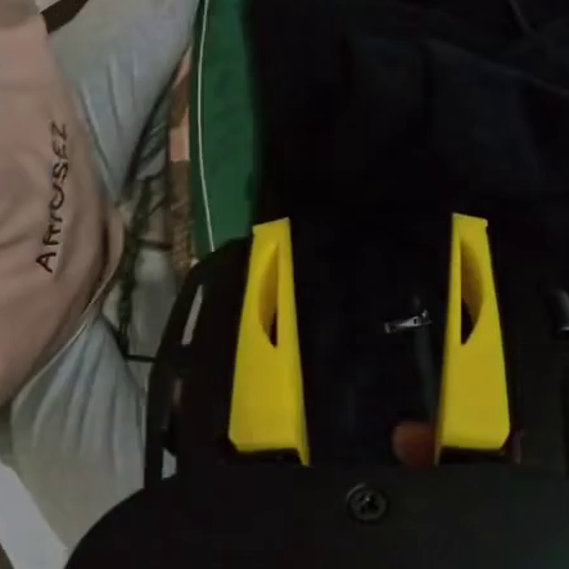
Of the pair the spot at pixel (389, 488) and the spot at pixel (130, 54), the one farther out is the spot at pixel (130, 54).
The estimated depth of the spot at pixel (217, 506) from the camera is 2 in.
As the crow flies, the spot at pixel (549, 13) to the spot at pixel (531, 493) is 20 in.
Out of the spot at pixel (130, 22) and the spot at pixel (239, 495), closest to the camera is the spot at pixel (239, 495).
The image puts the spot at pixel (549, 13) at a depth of 11 in.
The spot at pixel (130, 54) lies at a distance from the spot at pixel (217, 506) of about 20 in.
